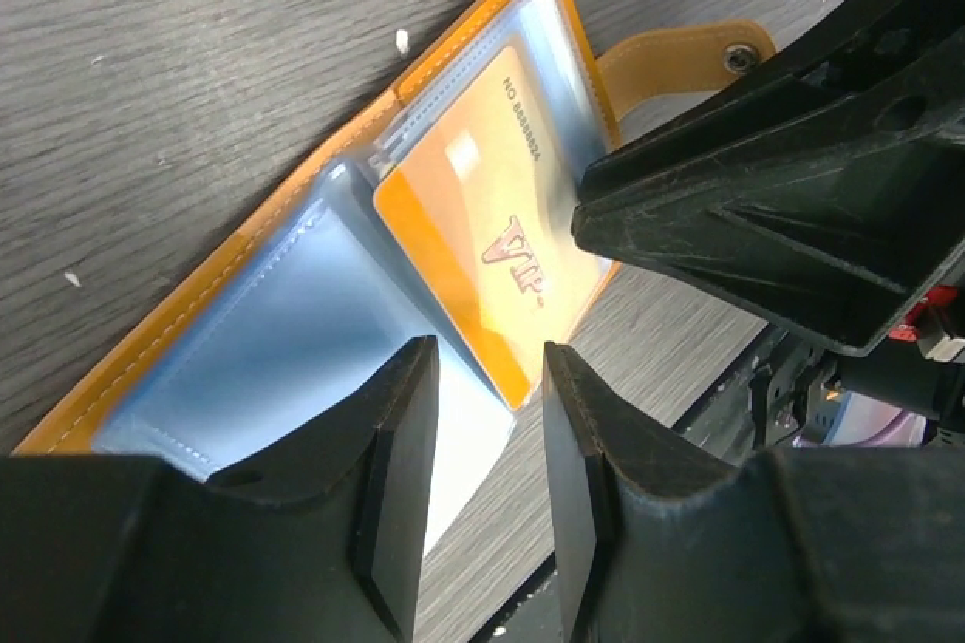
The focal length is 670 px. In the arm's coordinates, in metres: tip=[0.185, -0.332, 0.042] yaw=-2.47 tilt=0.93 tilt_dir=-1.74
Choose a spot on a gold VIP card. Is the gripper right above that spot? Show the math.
Gold VIP card: pixel (478, 190)
Where the gripper would land: (427, 332)
Error right in the image ≈ 0.016 m
Error up in the image ≈ 0.032 m
Image right, in the arm's axes = (cos(yaw), sin(yaw)) = (cos(-2.47), sin(-2.47)) = (-0.783, -0.622)
Image up, in the arm's axes = (-sin(yaw), cos(yaw)) = (0.622, -0.783)
Move = error right · image right + error up · image up = 0.016 · (-0.783, -0.622) + 0.032 · (0.622, -0.783) = (0.007, -0.035) m
New position = tip + move = (0.185, -0.332) + (0.007, -0.035) = (0.192, -0.367) m
Length of the move = √(0.007² + (-0.035)²) = 0.036 m
Lined up (within 0.02 m)? 0.036 ≥ 0.02, so no
